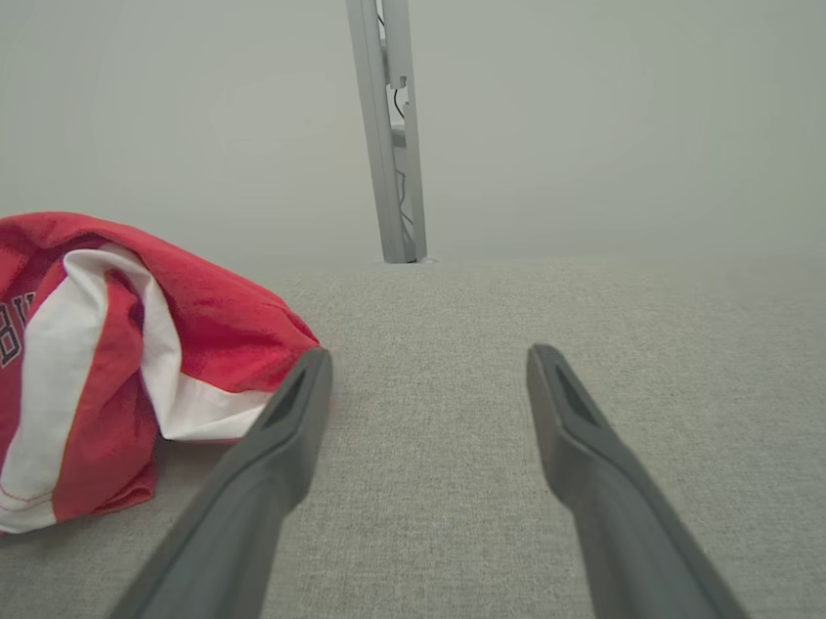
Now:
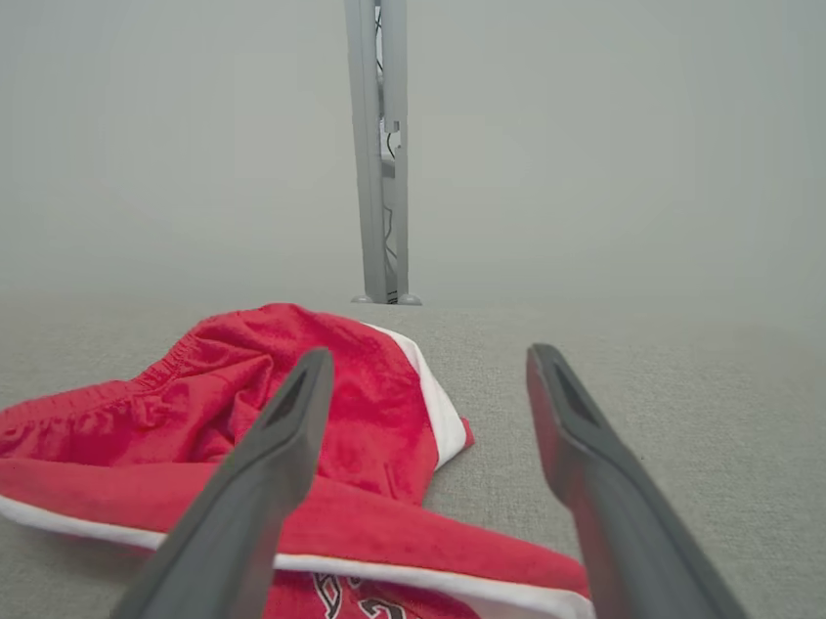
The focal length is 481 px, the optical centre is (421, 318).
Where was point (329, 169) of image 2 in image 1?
[338, 138]
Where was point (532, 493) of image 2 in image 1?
hidden
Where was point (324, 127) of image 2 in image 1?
[328, 94]
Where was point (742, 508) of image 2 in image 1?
[797, 430]
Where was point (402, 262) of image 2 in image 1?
[418, 229]
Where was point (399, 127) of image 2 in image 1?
[405, 85]
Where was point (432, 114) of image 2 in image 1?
[438, 70]
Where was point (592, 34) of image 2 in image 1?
out of view
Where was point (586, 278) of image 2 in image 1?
[609, 228]
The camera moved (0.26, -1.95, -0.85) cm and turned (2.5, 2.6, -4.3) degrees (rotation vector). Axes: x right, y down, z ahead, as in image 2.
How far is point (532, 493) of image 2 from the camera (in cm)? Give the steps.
Same point in image 1: hidden, so can't triangulate
Estimated depth ≈ 24.8 cm
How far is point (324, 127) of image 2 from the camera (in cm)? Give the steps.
Same point in image 1: (328, 94)
Lens distortion: small
Corrected for the turn = (328, 94) rotated by (-2.5, -2.6, 4.3) degrees = (323, 110)
Disparity in y = 110 - 127 = -17 px
Pixels from centre = 110 - 318 = -208 px
Depth = (focal length · move down - pixels from centre · move ahead) / disparity = (481 · (-1.95) - (-208) · (-0.85)) / (-17) = (-937.95 - 176.8) / (-17) = -1114.75 / (-17) = 65.6 cm
